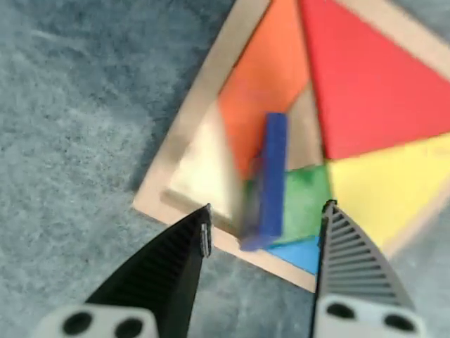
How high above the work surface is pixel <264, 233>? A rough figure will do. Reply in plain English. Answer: Pixel <264, 233> is 0.04 m above the work surface.
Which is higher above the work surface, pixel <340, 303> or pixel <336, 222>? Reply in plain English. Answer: Of pixel <340, 303> and pixel <336, 222>, pixel <340, 303> is higher.
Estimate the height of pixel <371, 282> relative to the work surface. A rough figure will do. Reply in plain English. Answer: Pixel <371, 282> is 0.07 m above the work surface.
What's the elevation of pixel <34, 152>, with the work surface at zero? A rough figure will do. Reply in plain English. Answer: Relative to the work surface, the height of pixel <34, 152> is 0.00 m.
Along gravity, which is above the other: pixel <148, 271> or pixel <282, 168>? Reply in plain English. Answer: The one that's higher is pixel <148, 271>.
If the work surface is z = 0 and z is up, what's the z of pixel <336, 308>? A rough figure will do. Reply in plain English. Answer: Relative to the work surface, the height of pixel <336, 308> is 0.08 m.
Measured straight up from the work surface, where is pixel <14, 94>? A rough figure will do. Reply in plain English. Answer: Pixel <14, 94> is 0.00 m above the work surface.
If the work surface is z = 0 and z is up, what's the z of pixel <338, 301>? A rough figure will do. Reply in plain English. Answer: Relative to the work surface, the height of pixel <338, 301> is 0.07 m.
